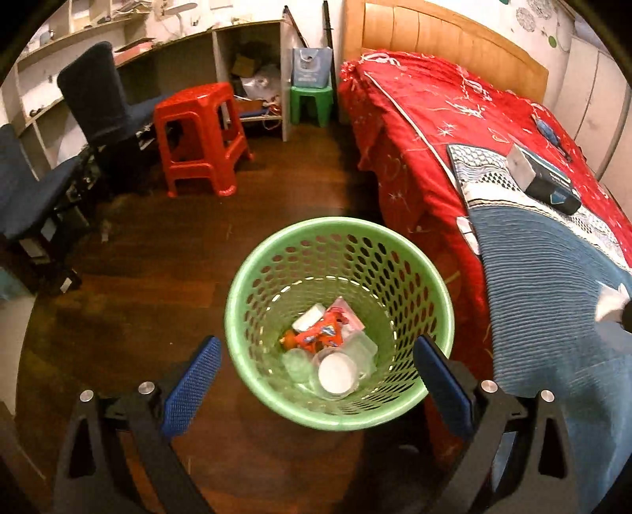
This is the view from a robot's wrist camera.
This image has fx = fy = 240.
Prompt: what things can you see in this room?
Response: there's a bed with red and blue covers, a green basket with some trash in it, a red stool, a small green stool, dark chairs, shelves and a wooden floor.

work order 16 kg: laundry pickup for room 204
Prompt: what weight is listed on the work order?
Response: 16 kg

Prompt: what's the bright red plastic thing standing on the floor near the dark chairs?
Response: a plastic stool

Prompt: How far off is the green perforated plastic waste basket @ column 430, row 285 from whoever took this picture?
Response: 29cm

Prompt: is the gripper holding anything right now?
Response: no, its jaws are open and nothing is gripped between them.

